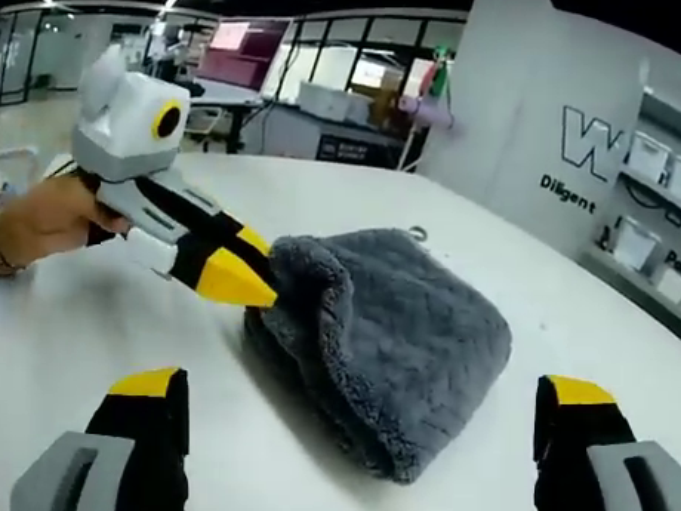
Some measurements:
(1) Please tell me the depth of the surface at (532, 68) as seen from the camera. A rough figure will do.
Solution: ~192 cm.
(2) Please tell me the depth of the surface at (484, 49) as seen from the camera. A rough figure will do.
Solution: ~212 cm.
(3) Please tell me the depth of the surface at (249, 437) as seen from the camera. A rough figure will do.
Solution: ~17 cm.
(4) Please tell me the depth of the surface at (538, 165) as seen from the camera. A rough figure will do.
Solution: ~213 cm.
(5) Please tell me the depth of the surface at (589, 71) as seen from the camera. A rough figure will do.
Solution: ~159 cm.
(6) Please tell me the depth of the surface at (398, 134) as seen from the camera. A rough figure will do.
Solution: ~276 cm.
